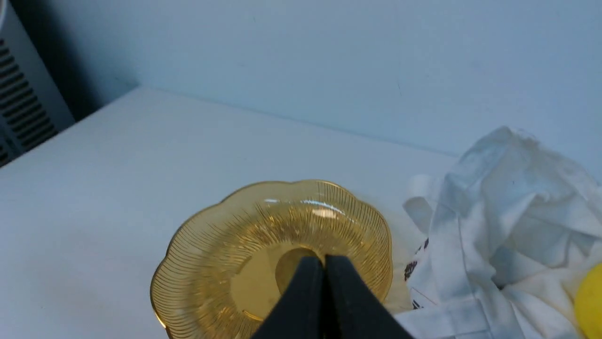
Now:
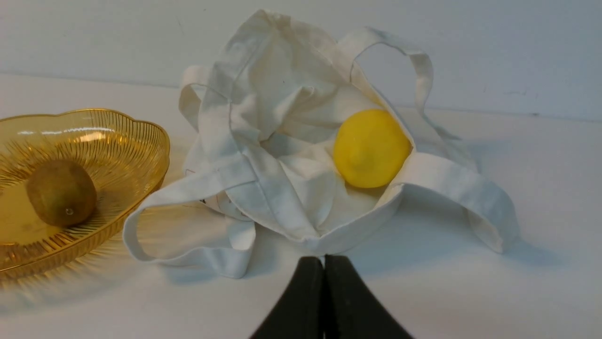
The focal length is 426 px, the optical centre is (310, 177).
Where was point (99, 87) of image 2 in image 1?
[317, 134]
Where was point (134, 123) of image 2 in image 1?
[359, 206]
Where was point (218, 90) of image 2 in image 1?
[449, 204]
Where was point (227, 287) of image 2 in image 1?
out of view
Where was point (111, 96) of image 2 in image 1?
[328, 147]
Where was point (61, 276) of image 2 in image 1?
out of view
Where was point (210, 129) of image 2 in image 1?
[443, 262]
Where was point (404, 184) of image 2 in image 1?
out of view
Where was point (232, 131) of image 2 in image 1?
[467, 272]
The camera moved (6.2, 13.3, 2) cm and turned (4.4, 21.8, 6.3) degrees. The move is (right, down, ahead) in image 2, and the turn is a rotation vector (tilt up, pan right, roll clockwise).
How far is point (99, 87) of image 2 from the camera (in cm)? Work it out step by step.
In image 1: (317, 134)
Lens distortion: small
Without the rotation = (317, 134) rotated by (-4.4, -21.8, -6.3) degrees = (145, 174)
Disparity in y = 174 − 87 = 87 px
Pixels from centre = 174 − 177 = -3 px
Depth = (focal length × move down − pixels from centre × move ahead) / disparity = (426 × 13.3 − (-3) × 2) / 87 = (5665.8 − (-6)) / 87 = 5671.8 / 87 = 65.2 cm
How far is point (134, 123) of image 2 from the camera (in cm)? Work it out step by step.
In image 1: (359, 206)
Lens distortion: small
Without the rotation = (359, 206) rotated by (-4.4, -21.8, -6.3) degrees = (199, 244)
Disparity in y = 244 − 123 = 121 px
Pixels from centre = 244 − 177 = 67 px
Depth = (focal length × move down − pixels from centre × move ahead) / disparity = (426 × 13.3 − 67 × 2) / 121 = (5665.8 − 134) / 121 = 5531.8 / 121 = 45.7 cm
